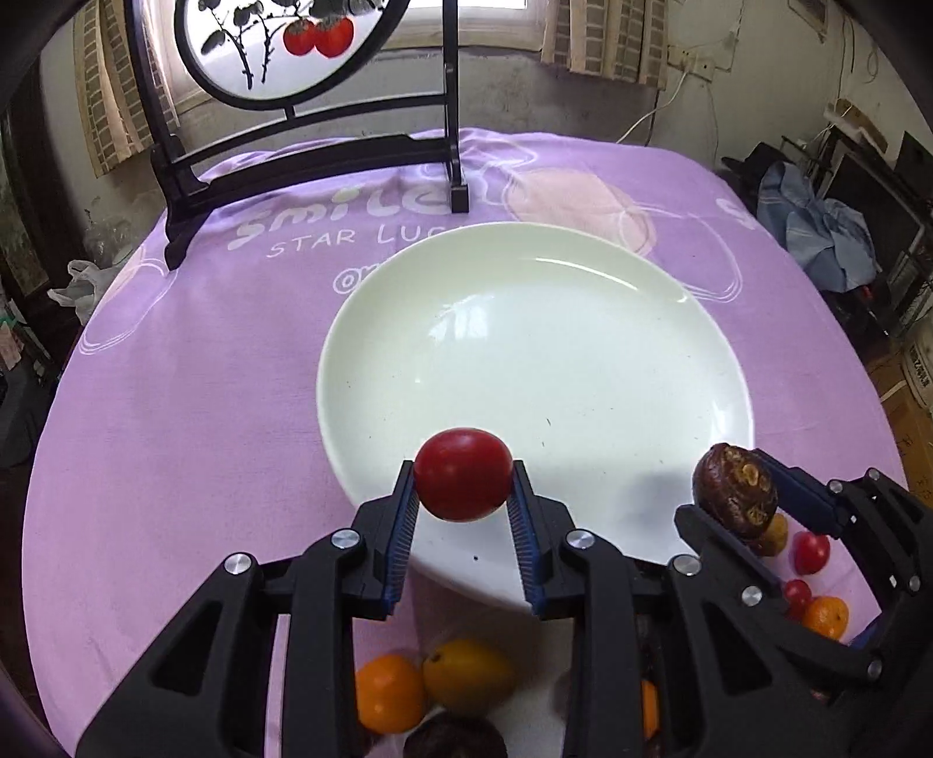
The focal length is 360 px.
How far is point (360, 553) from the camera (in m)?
0.075
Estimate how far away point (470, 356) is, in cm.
21.8
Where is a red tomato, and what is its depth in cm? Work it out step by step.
Pixel: (461, 467)
Edge pixels: (414, 474), (511, 474)
Apparent span = 511 - 414 = 97 px
True span ≈ 3.0 cm
Depth = focal length · true span / apparent span = 360 · 3.0 / 97 = 11.1 cm
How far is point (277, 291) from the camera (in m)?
0.256
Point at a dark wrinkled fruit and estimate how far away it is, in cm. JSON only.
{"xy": [733, 488], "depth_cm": 9.8}
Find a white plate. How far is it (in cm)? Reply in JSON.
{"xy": [546, 338], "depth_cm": 22.7}
